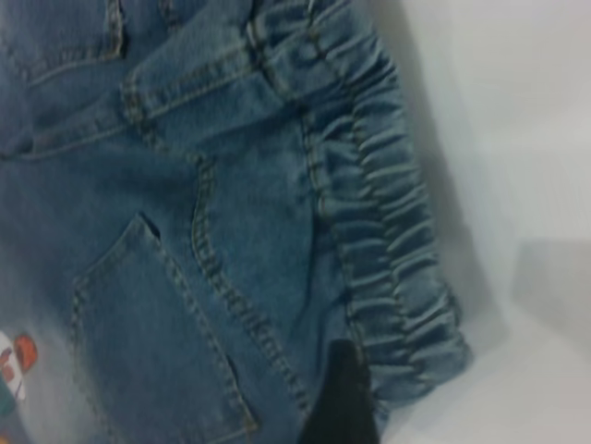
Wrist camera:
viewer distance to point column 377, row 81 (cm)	21.2
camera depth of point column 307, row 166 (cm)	23.0
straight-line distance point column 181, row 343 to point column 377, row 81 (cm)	16.6
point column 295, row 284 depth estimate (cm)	24.0
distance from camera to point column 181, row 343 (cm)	29.2
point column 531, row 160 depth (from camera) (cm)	20.5
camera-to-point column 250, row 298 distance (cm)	25.3
